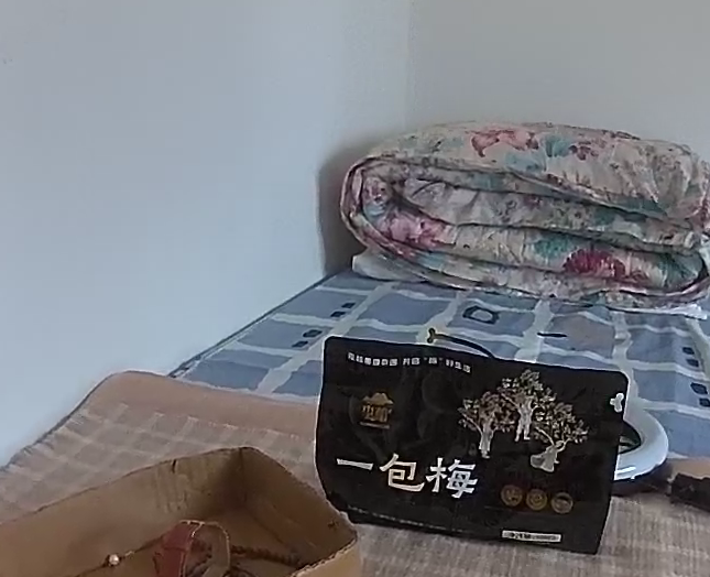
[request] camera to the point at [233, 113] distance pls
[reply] It's roughly 39.8 inches from the lens.
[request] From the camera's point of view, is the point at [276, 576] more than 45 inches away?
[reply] no
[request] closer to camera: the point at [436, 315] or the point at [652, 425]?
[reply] The point at [652, 425], it seems.
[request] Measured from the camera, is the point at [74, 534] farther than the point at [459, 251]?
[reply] no
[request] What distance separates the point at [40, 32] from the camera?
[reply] The depth is 24.4 inches.
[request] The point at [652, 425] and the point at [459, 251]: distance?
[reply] I get 26.1 inches.
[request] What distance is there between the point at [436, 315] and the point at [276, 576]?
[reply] The distance is about 28.0 inches.
